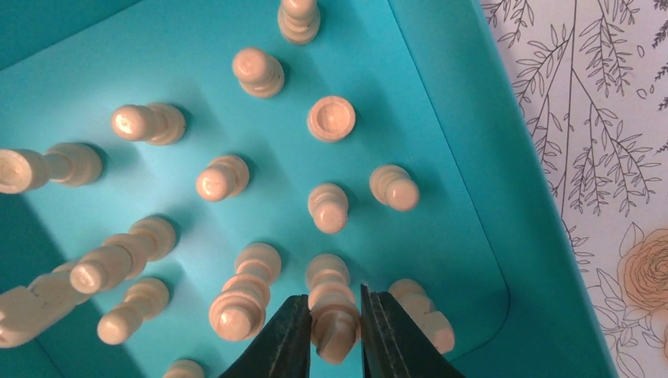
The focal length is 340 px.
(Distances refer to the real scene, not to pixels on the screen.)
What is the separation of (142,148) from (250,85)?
5.3 cm

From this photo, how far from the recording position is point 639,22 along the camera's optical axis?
0.435 ft

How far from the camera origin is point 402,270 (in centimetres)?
14.1

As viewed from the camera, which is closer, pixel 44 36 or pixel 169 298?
pixel 44 36

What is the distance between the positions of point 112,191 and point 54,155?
0.076 ft

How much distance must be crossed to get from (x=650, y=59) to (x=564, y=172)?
5.5cm

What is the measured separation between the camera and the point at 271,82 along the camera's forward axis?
11.2 centimetres

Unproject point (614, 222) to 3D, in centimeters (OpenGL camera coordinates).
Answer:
(12.1, -1.3, -14.6)

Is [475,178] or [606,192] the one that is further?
[606,192]

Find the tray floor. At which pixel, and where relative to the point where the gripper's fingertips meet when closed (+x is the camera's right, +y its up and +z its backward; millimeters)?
(430, 163), offset (36, 45, -39)

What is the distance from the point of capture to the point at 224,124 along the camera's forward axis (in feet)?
0.417

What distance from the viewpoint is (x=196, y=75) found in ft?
0.405

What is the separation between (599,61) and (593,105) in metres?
0.017

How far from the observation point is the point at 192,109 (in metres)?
0.125

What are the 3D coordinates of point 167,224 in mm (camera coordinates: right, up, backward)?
(-65, -13, -129)

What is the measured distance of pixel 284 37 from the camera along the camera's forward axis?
121mm

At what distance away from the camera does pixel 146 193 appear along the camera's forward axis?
0.129 metres
